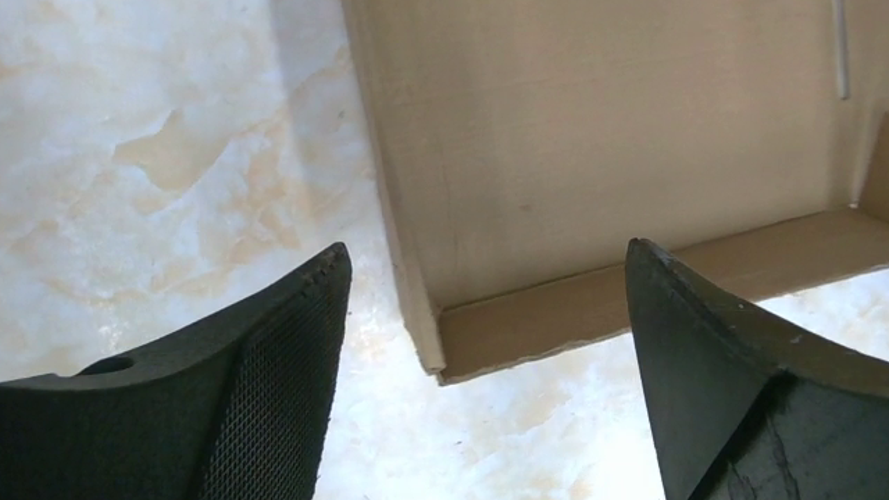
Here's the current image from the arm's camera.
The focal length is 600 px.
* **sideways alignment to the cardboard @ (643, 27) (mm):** 74 right
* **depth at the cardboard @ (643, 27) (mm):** 292
